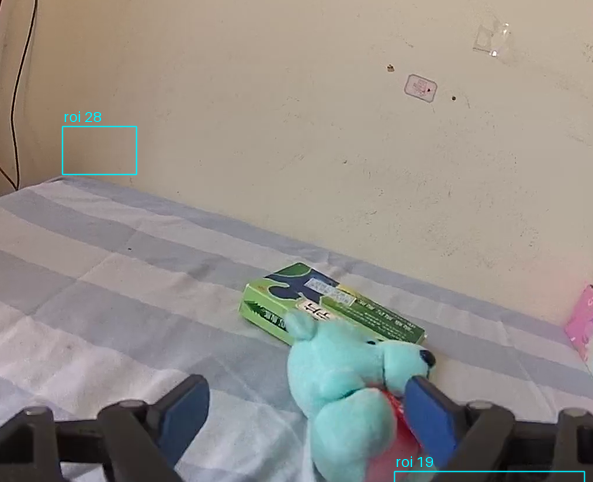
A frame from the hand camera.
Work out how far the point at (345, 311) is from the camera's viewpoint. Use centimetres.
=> ~32.0 cm.
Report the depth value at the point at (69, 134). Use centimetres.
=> ~53.4 cm.
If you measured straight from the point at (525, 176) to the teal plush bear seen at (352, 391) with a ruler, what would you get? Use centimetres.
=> ~40.1 cm.
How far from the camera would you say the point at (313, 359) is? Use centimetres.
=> ~21.0 cm.
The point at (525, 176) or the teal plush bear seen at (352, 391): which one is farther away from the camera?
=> The point at (525, 176).
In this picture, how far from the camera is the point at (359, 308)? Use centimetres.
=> ~33.0 cm.
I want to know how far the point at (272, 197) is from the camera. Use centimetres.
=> ~52.7 cm.
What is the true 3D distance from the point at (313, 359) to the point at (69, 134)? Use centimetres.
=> ~50.2 cm.
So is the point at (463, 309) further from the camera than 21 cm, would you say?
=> Yes.
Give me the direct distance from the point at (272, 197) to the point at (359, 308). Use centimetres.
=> ~23.6 cm.
